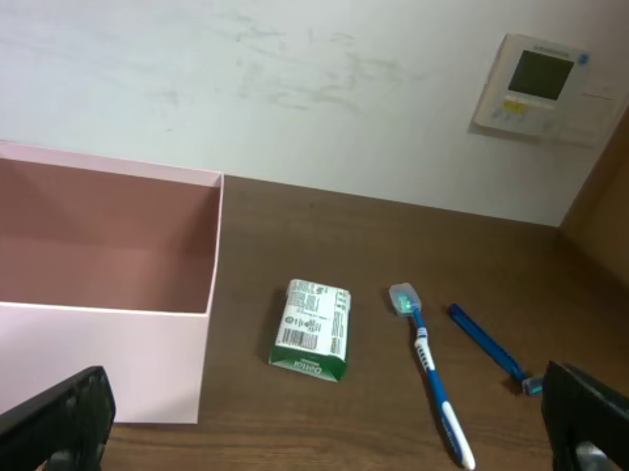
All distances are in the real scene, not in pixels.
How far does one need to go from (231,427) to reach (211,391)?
0.099 feet

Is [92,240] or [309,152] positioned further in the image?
[309,152]

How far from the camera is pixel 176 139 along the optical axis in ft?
1.916

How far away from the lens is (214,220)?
14.52 inches

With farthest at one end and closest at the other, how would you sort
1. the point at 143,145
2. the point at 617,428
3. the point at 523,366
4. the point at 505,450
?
the point at 143,145
the point at 523,366
the point at 505,450
the point at 617,428

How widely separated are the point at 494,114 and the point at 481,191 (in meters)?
0.126

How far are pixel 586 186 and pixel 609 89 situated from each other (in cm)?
15.2

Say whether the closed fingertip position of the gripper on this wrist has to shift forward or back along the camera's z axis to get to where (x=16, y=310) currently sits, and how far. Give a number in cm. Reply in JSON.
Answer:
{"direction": "forward", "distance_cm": 10.8}

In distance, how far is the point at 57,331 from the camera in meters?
0.213

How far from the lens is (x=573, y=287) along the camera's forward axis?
0.547 m

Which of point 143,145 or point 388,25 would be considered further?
point 143,145

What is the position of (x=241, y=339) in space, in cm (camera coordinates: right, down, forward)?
(-5.8, 8.4, 34.2)

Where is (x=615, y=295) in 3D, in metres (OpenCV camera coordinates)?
(0.397, 0.079, 0.555)

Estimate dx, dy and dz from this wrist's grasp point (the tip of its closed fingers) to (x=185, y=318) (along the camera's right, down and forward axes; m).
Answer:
(-0.066, 0.008, 0.123)

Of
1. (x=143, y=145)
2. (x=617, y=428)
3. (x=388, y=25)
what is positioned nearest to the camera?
(x=617, y=428)

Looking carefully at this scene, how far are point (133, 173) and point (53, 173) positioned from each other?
0.066 meters

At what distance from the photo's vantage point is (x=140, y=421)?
25.7 centimetres

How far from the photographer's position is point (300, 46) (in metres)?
0.539

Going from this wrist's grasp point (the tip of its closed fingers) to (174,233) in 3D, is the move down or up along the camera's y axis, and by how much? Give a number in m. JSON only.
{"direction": "up", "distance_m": 0.036}

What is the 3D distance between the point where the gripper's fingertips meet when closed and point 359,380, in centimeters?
25.1

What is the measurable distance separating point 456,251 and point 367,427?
326 mm

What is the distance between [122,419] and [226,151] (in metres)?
0.416

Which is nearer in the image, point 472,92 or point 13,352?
point 13,352

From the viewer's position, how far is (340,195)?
64.0 cm

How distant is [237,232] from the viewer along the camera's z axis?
0.484m

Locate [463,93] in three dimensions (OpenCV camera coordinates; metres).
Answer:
(0.208, -0.198, 0.590)

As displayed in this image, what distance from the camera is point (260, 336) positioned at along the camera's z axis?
0.349 metres
